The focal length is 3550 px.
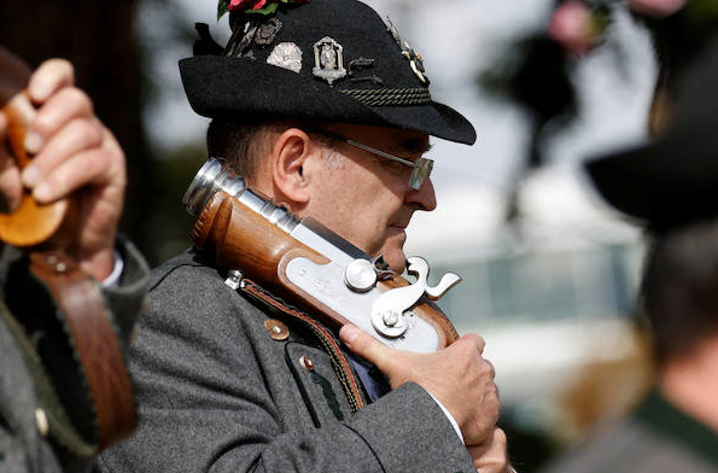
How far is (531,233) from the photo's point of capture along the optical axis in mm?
17664

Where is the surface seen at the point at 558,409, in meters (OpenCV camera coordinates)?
(2.35, 2.04, 41.92)

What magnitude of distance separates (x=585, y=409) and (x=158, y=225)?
19.4ft

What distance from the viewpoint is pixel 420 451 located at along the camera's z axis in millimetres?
6730

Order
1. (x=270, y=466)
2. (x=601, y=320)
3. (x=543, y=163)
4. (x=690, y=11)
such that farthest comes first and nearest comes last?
(x=601, y=320) → (x=543, y=163) → (x=270, y=466) → (x=690, y=11)

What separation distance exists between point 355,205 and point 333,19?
454 mm

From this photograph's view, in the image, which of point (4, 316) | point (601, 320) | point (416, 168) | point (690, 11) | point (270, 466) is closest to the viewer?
point (690, 11)

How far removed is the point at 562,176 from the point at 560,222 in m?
2.68

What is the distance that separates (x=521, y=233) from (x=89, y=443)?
12.4 m

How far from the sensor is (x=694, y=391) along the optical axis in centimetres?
390

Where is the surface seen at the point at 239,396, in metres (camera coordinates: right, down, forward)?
(-0.23, 0.31, 6.88)

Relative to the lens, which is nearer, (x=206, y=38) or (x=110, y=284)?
(x=110, y=284)

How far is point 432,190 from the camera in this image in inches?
320

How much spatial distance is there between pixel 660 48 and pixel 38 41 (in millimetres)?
7006

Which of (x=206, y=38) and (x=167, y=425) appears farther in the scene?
(x=206, y=38)

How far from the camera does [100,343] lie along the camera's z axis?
523cm

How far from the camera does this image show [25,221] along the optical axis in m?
5.12

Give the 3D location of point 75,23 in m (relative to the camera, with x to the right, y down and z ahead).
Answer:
(-0.90, -0.67, 11.23)

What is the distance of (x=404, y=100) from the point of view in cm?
785

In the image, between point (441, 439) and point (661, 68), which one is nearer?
point (661, 68)

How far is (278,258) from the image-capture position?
24.0ft

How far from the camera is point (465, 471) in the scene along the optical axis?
22.3ft

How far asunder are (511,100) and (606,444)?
530 inches
